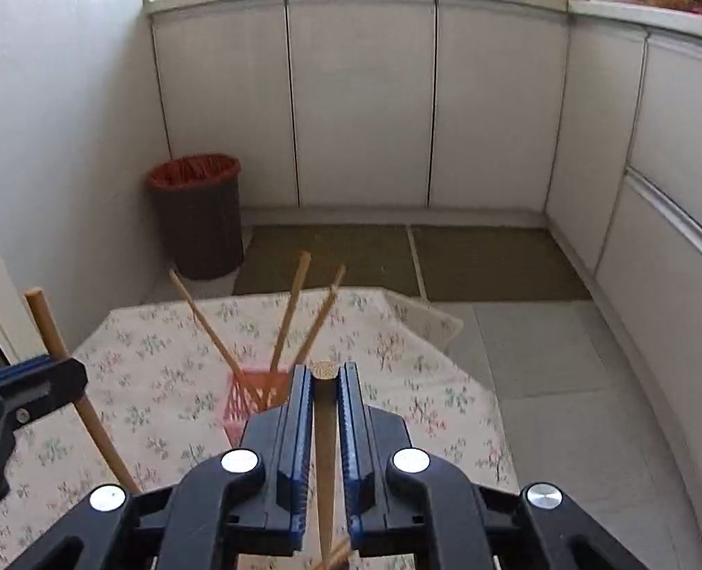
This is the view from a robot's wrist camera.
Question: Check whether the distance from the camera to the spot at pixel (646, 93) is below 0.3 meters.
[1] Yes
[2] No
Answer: [2] No

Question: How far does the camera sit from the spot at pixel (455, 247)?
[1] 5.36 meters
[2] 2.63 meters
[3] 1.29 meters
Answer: [3] 1.29 meters

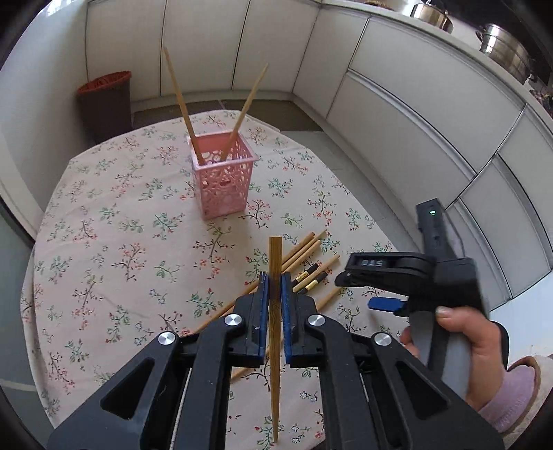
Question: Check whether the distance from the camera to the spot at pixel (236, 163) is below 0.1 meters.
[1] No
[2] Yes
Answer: [1] No

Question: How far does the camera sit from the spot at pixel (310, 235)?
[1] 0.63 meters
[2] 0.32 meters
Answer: [2] 0.32 meters

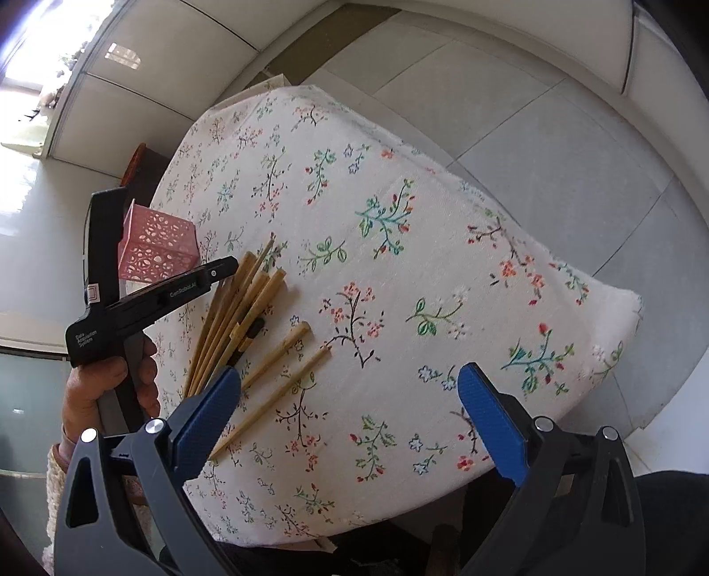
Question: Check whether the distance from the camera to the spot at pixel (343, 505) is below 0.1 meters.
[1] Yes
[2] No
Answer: [2] No

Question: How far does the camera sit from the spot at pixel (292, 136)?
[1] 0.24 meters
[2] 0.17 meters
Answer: [1] 0.24 meters

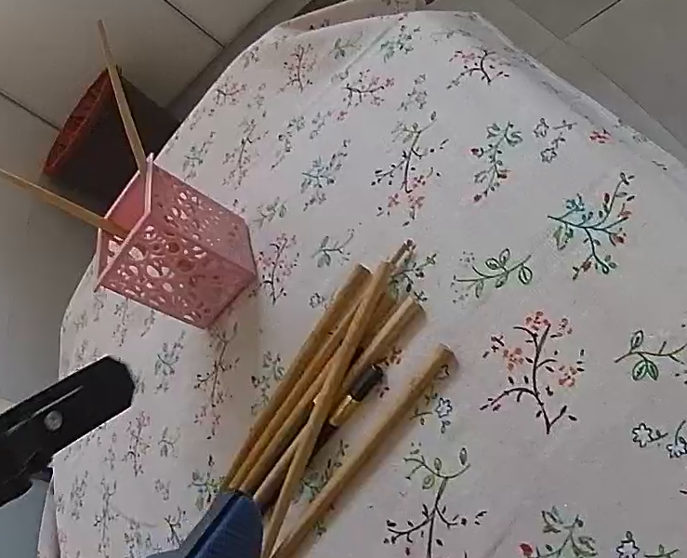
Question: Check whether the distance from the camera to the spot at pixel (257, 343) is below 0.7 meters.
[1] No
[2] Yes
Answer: [2] Yes

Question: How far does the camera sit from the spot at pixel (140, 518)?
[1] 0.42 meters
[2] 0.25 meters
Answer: [1] 0.42 meters

